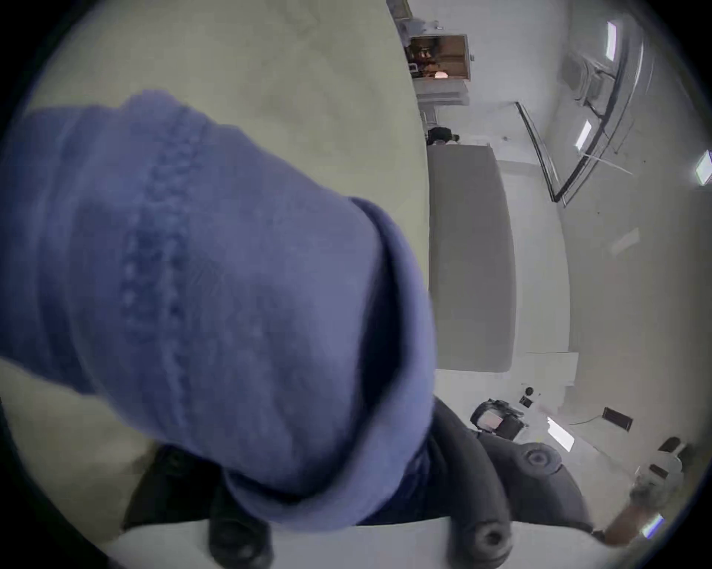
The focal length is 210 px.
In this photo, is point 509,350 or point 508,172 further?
point 508,172

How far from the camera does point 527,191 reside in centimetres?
571.4

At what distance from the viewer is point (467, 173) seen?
3.672 ft

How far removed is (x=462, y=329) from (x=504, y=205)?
78.3 cm

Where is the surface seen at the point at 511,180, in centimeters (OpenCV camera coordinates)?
(593.7, -400.0, 602.0)

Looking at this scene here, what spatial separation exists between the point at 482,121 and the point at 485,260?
8254 mm

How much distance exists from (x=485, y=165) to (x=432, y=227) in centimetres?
63.3

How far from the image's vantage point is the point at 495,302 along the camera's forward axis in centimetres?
94.0

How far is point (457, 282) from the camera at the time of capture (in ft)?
3.388

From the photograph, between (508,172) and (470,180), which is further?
(508,172)

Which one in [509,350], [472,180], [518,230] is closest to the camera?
[509,350]

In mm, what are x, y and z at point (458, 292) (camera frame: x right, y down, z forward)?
(531, 38, 1024)

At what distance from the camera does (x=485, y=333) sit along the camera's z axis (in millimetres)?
930

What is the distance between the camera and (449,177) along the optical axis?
1.159 meters

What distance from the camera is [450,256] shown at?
1.068 metres

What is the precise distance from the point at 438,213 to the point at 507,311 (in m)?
0.670

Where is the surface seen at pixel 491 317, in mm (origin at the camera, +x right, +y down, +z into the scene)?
(694, 167, 934)

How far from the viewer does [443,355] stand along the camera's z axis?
38.76 inches

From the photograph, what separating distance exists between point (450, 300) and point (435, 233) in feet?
1.273

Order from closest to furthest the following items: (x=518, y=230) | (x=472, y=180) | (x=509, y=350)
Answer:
1. (x=509, y=350)
2. (x=472, y=180)
3. (x=518, y=230)

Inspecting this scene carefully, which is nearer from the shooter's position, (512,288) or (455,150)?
(512,288)

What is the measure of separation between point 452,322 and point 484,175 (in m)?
0.961

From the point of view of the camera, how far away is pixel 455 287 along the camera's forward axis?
1.032m
